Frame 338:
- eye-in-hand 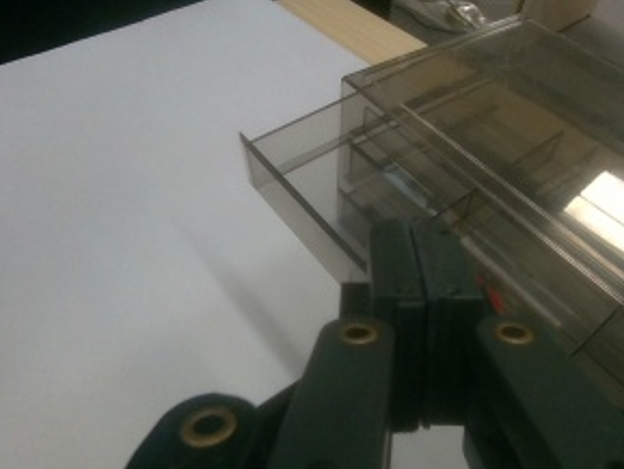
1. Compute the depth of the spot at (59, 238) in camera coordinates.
around 0.300m
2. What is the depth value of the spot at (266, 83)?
around 0.396m
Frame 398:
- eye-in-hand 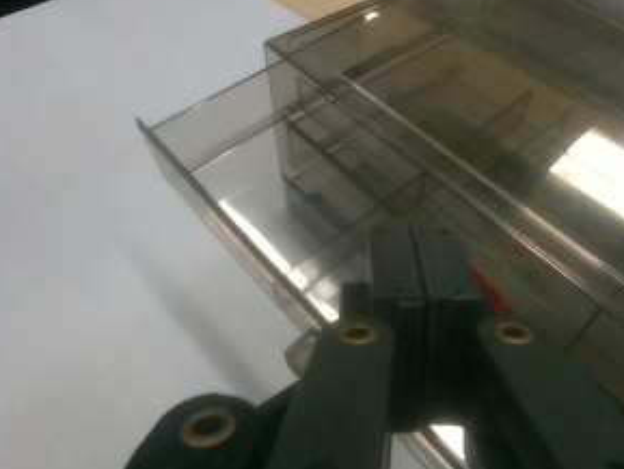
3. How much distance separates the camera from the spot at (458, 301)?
around 0.076m
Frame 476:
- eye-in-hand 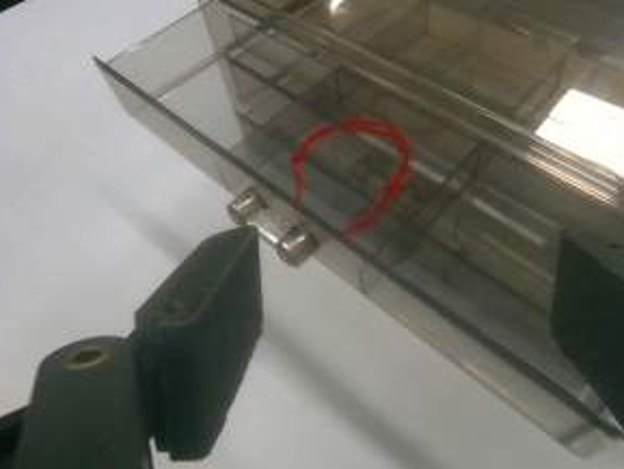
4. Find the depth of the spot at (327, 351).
around 0.226m
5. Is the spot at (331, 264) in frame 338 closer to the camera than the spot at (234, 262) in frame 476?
no
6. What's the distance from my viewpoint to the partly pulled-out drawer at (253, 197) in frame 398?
around 0.278m
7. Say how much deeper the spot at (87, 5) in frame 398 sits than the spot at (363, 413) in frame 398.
around 0.347m
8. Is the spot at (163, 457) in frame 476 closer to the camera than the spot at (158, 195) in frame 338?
yes
